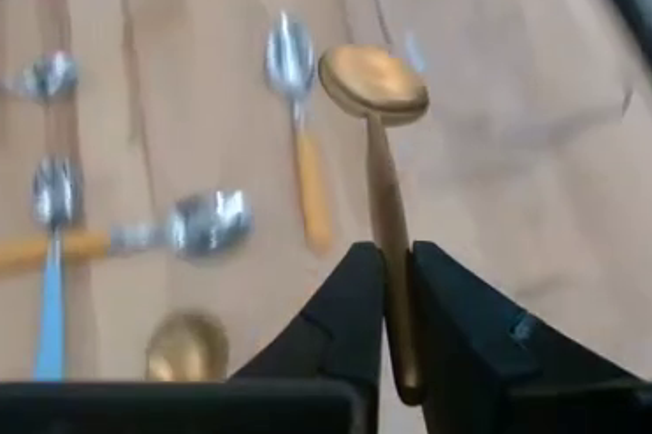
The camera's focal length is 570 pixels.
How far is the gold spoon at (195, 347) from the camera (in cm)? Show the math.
Physical size ~ 4.9 cm
Endpoints: (148, 347), (227, 347)
Size in pixels = 227 - 148 = 79 px
Depth = focal length * physical size / size in pixels = 570 * 4.9 / 79 = 35.4 cm
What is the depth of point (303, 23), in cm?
50.3
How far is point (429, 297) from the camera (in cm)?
8.3
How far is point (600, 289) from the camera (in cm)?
45.1
